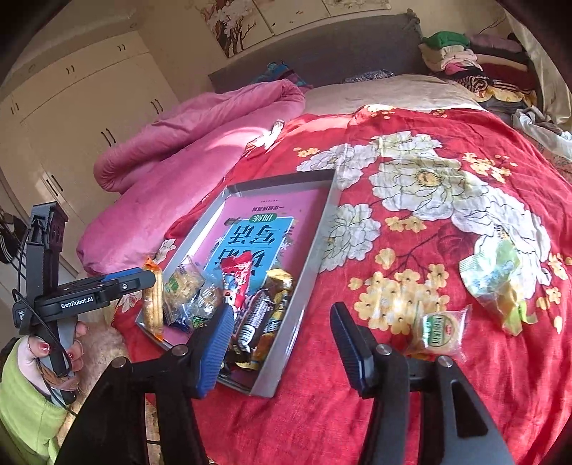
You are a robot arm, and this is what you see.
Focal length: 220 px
Q: Tell me the distance between the camera and point (252, 365). No need to be exact.
A: Estimated at 0.16 m.
Q: Is point (119, 121) in front of point (275, 323), as seen from the camera? True or false?
A: false
Q: If I'm looking through this camera, how far away is point (255, 78)? No need to be exact.
A: Point (255, 78) sits about 1.65 m away.
Q: Is point (253, 341) more than 0.2 m from where the picture was taken? True or false?
A: false
